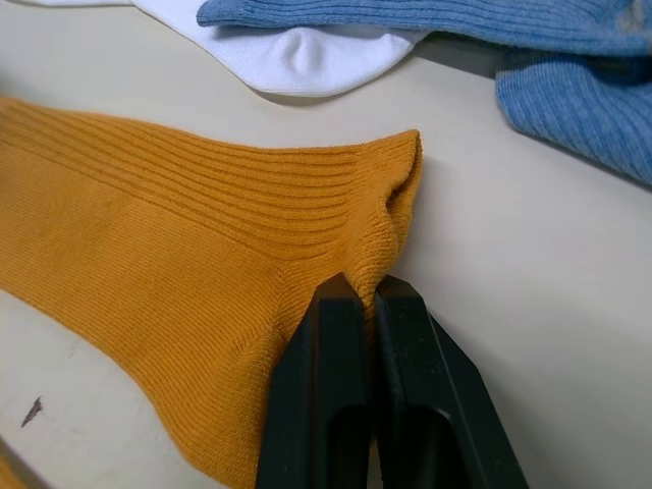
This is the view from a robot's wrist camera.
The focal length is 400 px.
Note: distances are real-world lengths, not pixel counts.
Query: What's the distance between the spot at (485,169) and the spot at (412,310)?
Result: approx. 6.6 centimetres
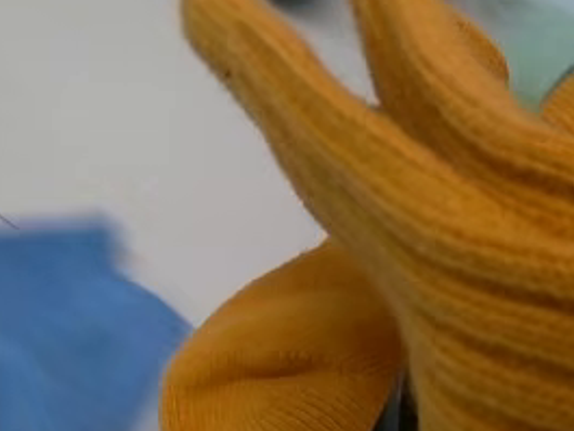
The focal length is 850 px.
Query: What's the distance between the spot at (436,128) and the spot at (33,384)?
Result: approx. 24.8 centimetres
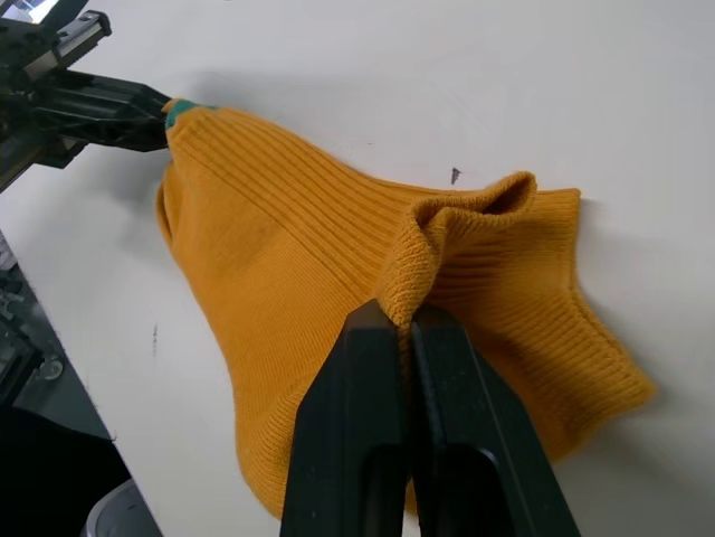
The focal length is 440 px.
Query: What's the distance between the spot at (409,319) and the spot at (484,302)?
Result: approx. 3.9 centimetres
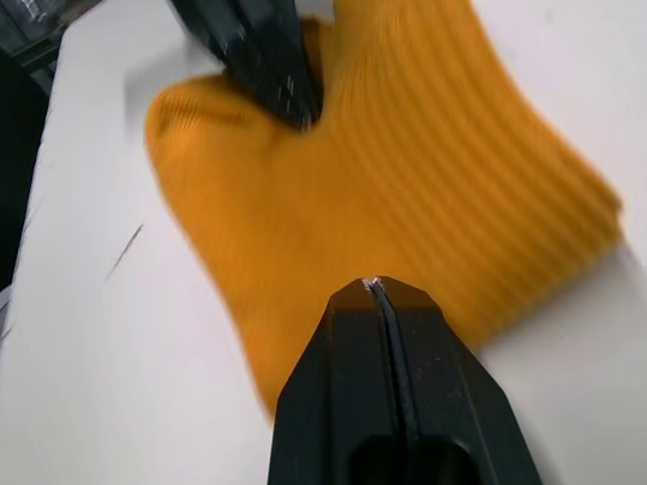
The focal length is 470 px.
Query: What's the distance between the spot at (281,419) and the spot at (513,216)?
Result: approx. 5.6 centimetres
